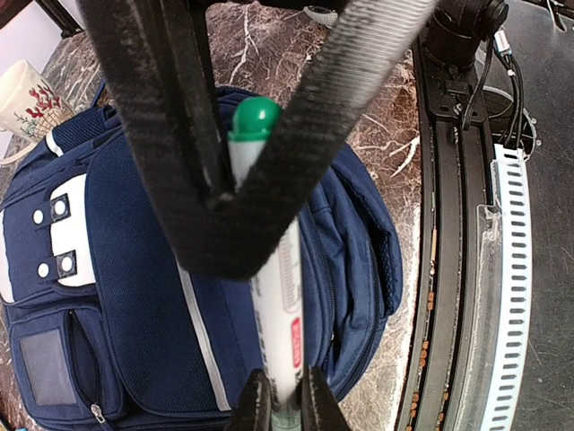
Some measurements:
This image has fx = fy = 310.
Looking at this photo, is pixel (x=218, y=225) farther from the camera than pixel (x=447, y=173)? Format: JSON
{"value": false}

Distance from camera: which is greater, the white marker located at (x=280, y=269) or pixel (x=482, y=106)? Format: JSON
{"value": "pixel (x=482, y=106)"}

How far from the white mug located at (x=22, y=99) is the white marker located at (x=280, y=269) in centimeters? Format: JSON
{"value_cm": 40.7}

